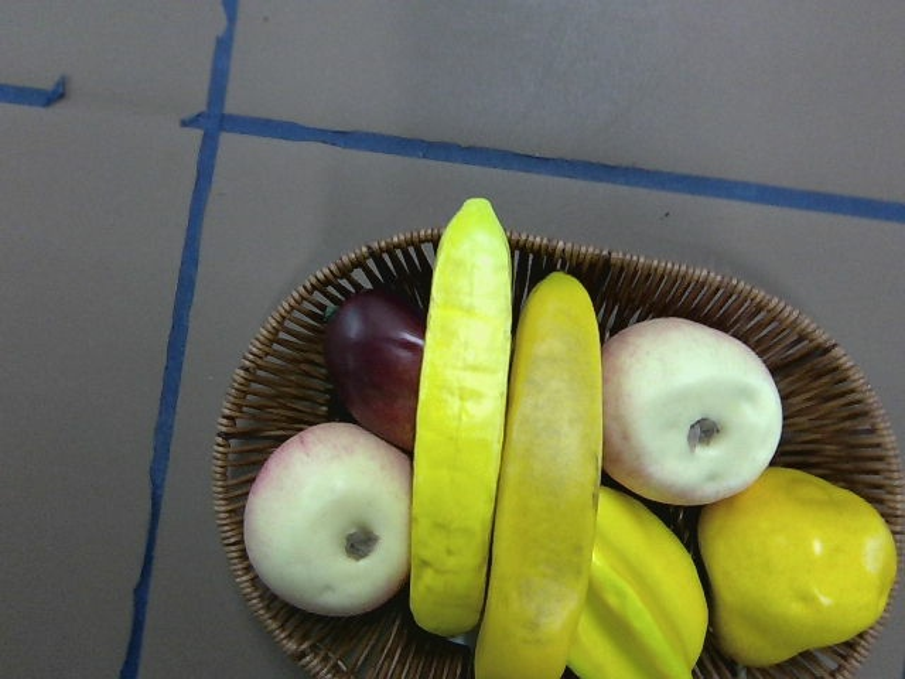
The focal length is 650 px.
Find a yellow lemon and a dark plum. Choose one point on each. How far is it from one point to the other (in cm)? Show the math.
Yellow lemon: at (792, 567), depth: about 25.3 cm
Dark plum: at (379, 361), depth: about 28.1 cm
Offset in the image plane: about 18.1 cm
Depth offset = 28.1 - 25.3 = 2.8 cm
Total distance = sqrt(offset in the image plane^2 + depth offset^2) = sqrt(18.1^2 + 2.8^2) = 18.3 cm
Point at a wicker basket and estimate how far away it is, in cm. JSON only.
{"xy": [284, 384], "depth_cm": 32.1}
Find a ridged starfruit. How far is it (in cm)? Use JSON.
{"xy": [644, 596], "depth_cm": 26.5}
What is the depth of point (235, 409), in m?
0.31
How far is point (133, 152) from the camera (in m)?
0.35
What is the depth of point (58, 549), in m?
0.36
